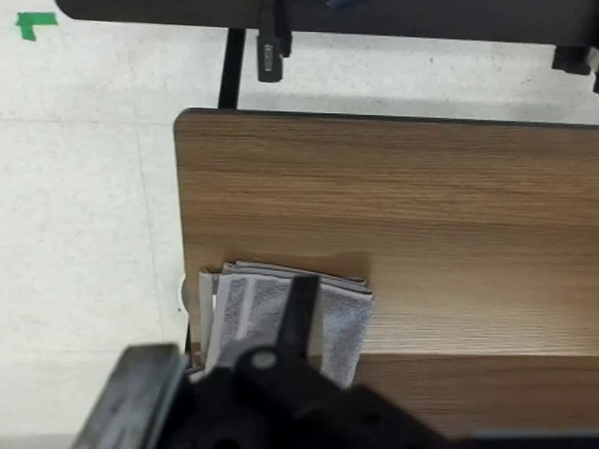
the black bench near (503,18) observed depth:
50.9 cm
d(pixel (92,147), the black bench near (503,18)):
110.6 cm
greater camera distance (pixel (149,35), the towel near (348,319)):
pixel (149,35)
